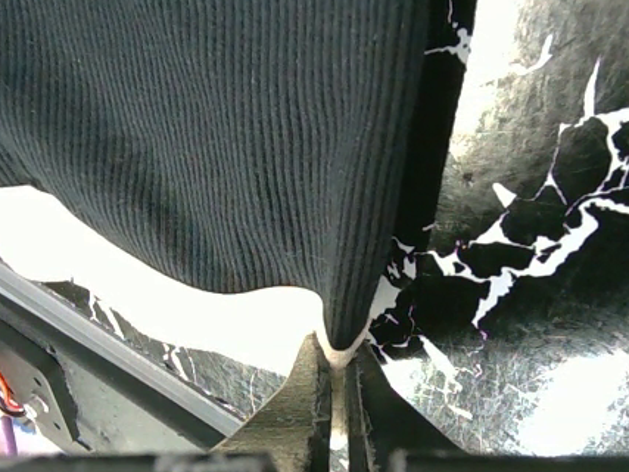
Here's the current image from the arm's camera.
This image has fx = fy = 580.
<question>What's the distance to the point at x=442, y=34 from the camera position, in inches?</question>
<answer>3.8 inches</answer>
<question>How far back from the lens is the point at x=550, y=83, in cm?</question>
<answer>8.9 centimetres</answer>
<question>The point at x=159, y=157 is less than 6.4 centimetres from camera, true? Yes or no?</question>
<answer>no</answer>
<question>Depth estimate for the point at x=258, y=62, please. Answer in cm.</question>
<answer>11.8 centimetres</answer>
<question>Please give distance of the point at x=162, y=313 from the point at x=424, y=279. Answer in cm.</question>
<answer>9.9 centimetres</answer>
